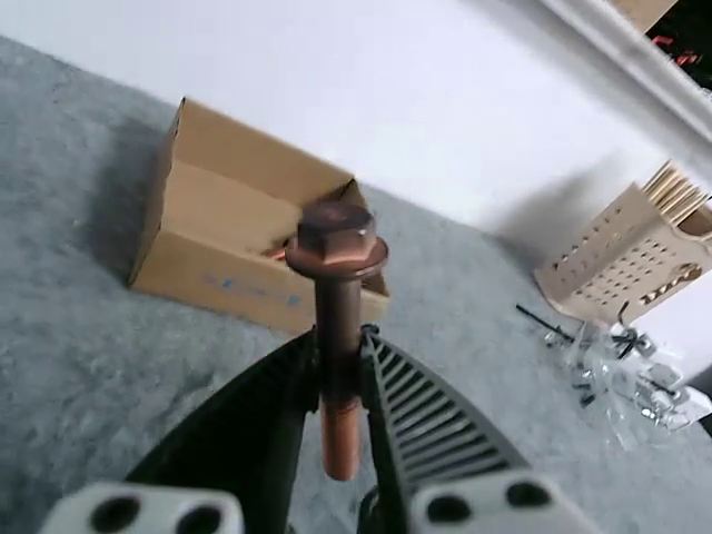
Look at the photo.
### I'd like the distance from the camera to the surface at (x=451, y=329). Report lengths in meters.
0.442 m

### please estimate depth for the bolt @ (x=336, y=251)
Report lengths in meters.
0.099 m

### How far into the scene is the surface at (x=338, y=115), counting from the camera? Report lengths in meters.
0.492 m

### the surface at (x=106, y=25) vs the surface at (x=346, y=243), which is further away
the surface at (x=106, y=25)

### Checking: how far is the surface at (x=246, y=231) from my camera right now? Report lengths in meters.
0.378 m

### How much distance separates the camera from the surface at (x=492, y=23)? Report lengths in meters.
0.462 m

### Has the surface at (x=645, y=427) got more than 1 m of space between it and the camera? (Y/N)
N

